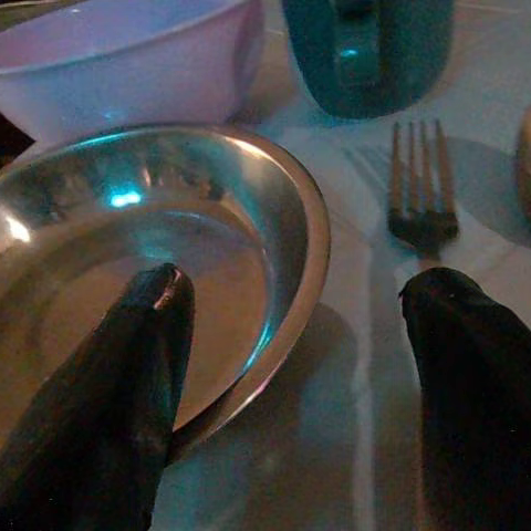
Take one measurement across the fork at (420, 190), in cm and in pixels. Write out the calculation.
True size ≈ 2.2 cm
Edges: (390, 193), (452, 187)
Size in pixels = √((452 − 390)² + (193 − 187)²) = 62 px
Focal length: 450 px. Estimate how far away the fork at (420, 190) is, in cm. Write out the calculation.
Depth = focal length × true size ÷ size in pixels = 450 × 2.2 ÷ 62 = 16.0 cm
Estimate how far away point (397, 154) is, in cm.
17.7
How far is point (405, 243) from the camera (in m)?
0.146
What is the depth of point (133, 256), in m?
0.176
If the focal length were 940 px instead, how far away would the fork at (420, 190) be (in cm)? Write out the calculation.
Depth = focal length × true size ÷ size in pixels = 940 × 2.2 ÷ 62 = 33.4 cm
